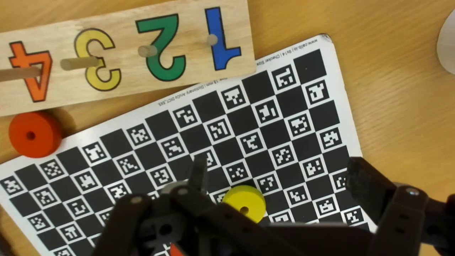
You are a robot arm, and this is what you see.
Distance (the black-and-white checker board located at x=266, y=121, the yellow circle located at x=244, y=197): 0.065 m
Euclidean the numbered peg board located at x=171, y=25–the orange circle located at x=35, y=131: 0.129 m
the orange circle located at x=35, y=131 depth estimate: 0.194 m
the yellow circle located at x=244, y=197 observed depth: 0.212 m
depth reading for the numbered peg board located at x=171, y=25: 0.168 m
